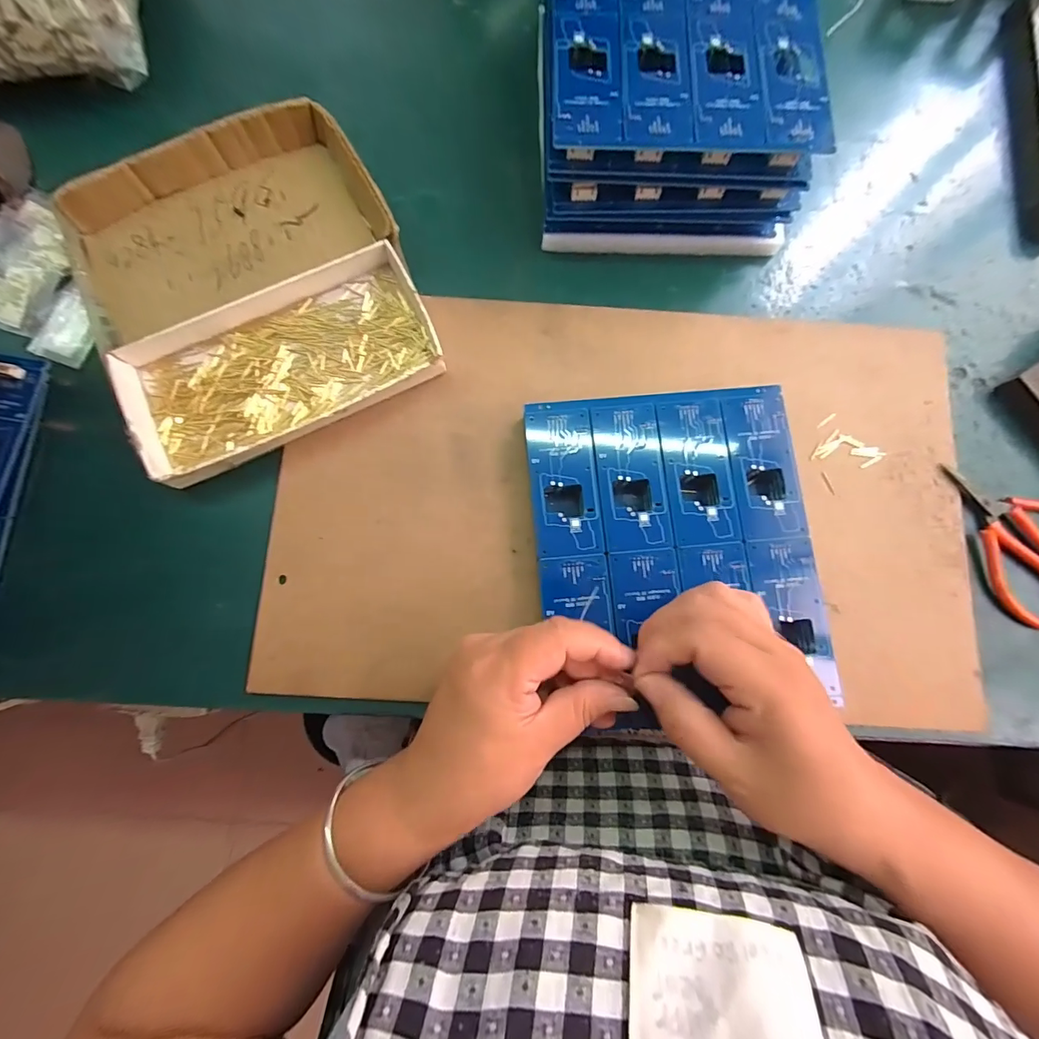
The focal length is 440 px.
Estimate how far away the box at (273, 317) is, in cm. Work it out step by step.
Opposite edges: (96, 347), (395, 223)
True span: about 21.1 cm
Span in the image = sqrt((395 - 96)^2 + (347 - 223)^2) = 324 px
Depth = focal length * true span / span in the image = 440 * 21.1 / 324 = 28.7 cm
